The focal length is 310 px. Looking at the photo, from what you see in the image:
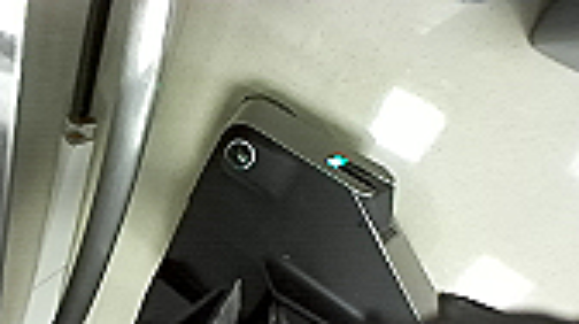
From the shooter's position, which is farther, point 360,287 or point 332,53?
point 332,53

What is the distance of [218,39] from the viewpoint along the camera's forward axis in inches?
29.77

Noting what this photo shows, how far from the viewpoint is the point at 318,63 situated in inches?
28.59

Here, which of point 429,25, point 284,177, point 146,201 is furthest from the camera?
point 146,201

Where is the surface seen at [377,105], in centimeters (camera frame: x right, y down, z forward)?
(20.7, -13.3, 72.8)

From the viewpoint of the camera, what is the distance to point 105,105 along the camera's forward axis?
860 millimetres

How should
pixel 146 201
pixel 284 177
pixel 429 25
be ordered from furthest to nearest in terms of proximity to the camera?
pixel 146 201
pixel 429 25
pixel 284 177

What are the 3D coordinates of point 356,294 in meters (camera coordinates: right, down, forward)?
(0.113, 0.222, 0.519)

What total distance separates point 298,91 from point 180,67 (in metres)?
0.307

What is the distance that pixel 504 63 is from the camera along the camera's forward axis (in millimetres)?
666

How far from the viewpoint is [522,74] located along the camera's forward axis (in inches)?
26.31

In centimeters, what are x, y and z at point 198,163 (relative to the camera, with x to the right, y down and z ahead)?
(-25.2, 0.6, 86.8)

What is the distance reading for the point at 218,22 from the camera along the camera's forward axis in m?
0.743

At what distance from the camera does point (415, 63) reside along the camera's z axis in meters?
0.693

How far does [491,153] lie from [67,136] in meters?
1.025

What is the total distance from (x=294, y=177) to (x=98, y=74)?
0.665 m

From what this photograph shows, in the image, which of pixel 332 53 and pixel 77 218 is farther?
pixel 77 218

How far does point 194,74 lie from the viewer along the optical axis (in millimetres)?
792

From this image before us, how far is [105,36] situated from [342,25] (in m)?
0.592

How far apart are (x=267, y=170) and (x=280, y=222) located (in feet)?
0.309

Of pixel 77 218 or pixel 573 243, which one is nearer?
pixel 573 243

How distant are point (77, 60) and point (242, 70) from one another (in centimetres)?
37.4

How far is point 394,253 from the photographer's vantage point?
21.04 inches
